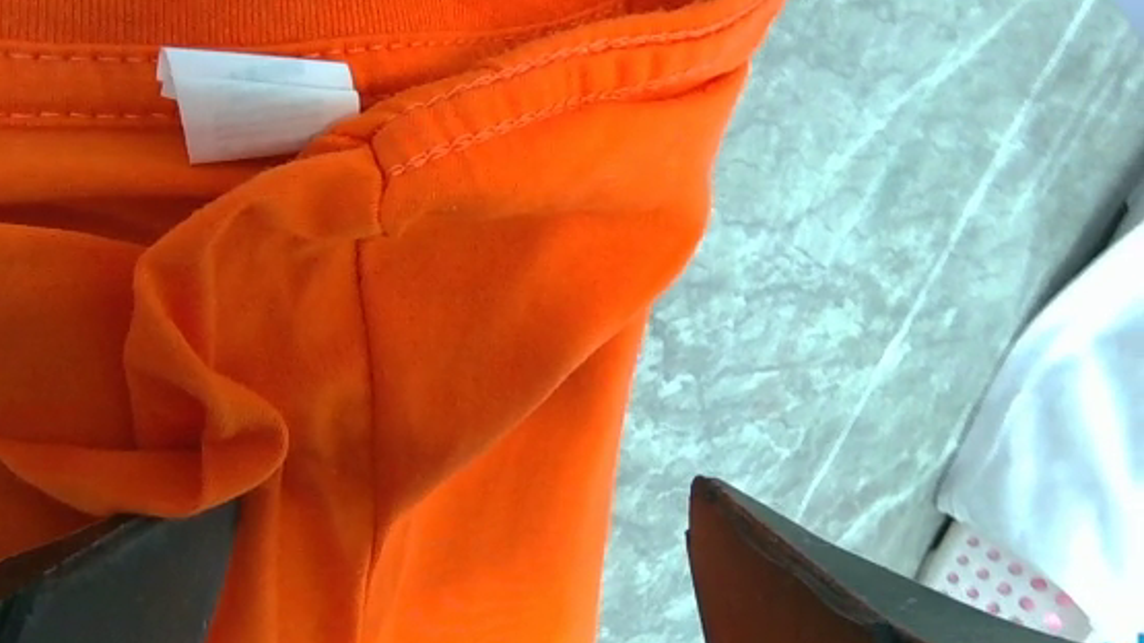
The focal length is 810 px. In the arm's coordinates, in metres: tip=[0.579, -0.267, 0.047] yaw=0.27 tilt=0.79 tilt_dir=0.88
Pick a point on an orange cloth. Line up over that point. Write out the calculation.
Orange cloth: pixel (372, 336)
Where the gripper would land: (419, 465)
Gap right in the image ≈ -0.005 m
Gap up in the image ≈ 0.026 m
Image right, in the arm's axes = (cos(yaw), sin(yaw)) = (cos(0.27), sin(0.27)) = (0.964, 0.267)
Image up, in the arm's axes = (-sin(yaw), cos(yaw)) = (-0.267, 0.964)
Move = gap right × image right + gap up × image up = -0.005 × (0.964, 0.267) + 0.026 × (-0.267, 0.964) = (-0.012, 0.024) m
Target = tip + move = (0.579, -0.267) + (-0.012, 0.024) = (0.567, -0.243) m
Length of the move = √((-0.012)² + 0.024²) = 0.027 m
Lined up before the move (within 0.02 m)? 0.027 ≥ 0.02, so no
